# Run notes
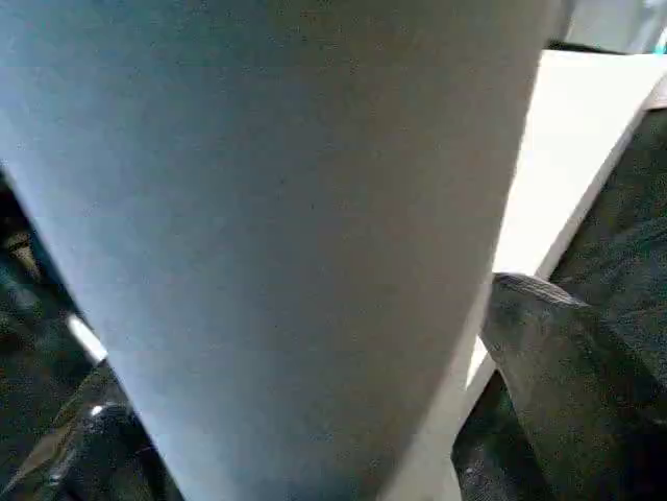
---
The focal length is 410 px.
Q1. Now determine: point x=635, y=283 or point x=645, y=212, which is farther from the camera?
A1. Point x=645, y=212

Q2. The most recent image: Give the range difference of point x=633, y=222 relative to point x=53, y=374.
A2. About 3.7 cm

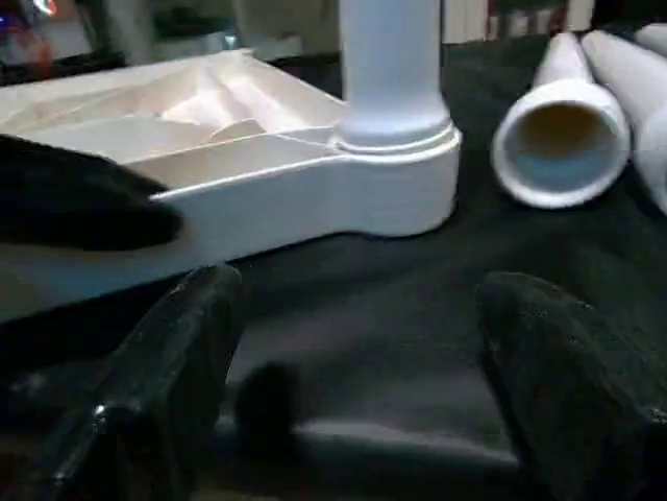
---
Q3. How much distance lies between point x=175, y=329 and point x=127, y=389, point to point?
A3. About 1.4 cm

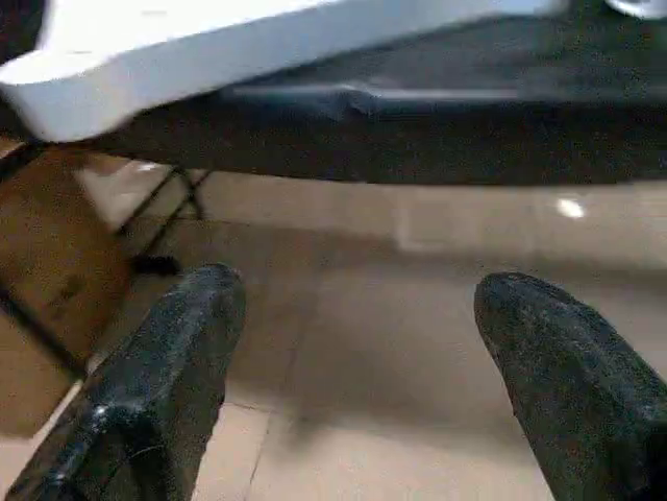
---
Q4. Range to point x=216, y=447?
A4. About 70.3 cm

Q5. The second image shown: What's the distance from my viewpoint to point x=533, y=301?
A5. About 8.0 cm

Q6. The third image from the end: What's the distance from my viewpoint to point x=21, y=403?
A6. About 13.9 cm

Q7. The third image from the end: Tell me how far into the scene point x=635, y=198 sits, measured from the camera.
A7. About 19.8 cm

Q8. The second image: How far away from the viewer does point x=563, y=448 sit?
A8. About 7.0 cm

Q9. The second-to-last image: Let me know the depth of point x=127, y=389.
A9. About 6.1 cm

